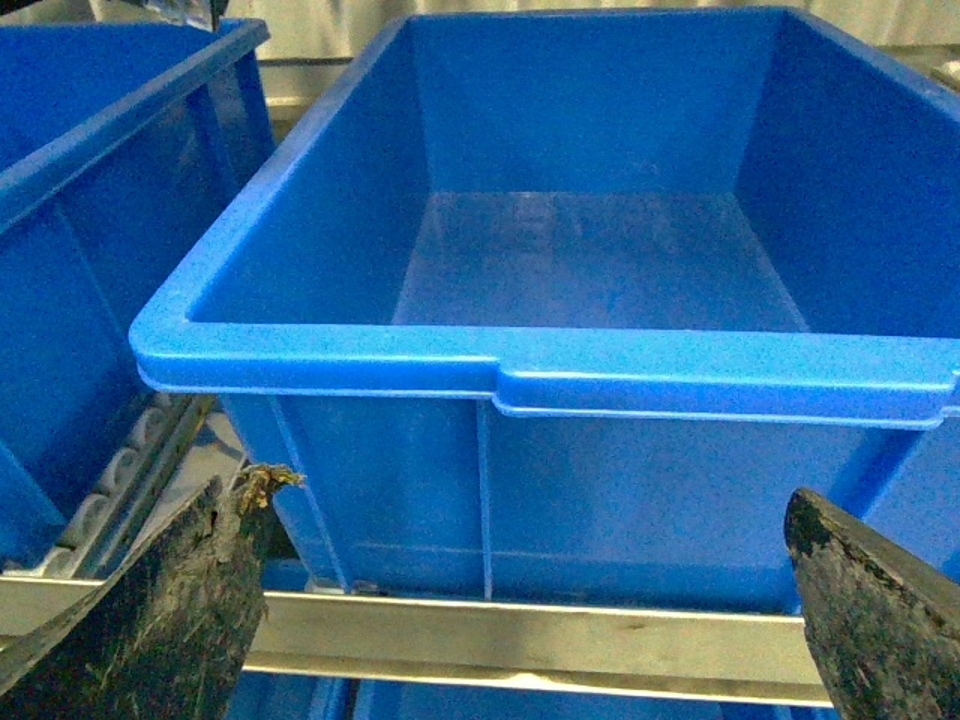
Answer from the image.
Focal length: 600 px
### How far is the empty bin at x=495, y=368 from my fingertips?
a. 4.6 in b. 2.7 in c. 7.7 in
b. 2.7 in

